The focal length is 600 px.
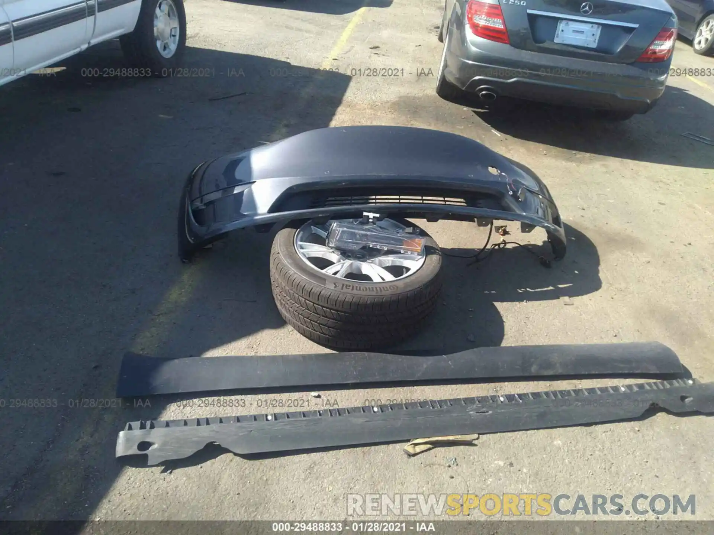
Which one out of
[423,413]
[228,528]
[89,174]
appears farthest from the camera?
[89,174]

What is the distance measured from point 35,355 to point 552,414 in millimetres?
2487

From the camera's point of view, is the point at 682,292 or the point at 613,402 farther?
the point at 682,292

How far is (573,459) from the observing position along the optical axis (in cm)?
270

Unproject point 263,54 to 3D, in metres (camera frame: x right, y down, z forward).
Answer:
(-1.20, -2.75, 7.74)

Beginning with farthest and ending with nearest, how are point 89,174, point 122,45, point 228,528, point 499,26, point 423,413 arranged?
point 122,45 → point 499,26 → point 89,174 → point 423,413 → point 228,528

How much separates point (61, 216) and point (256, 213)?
1.56 m

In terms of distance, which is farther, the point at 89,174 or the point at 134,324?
the point at 89,174

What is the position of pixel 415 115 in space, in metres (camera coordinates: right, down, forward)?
(0.61, -1.58, 6.26)

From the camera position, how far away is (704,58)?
10.6 metres

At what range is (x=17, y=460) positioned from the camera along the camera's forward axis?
2.42 metres

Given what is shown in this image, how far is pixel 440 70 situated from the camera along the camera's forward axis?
642cm

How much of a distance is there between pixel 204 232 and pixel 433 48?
668cm

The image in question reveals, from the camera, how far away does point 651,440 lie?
285cm

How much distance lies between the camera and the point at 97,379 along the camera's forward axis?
9.24 ft

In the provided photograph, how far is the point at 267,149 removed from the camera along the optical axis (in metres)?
3.68

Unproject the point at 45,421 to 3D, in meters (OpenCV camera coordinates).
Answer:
(-1.34, 0.67, 2.59)

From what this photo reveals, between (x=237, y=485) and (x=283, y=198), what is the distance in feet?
4.98

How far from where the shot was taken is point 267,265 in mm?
3734

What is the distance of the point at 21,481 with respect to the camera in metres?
2.35

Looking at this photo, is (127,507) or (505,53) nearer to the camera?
(127,507)

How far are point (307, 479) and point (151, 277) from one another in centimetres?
164

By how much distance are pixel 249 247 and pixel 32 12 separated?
2527mm
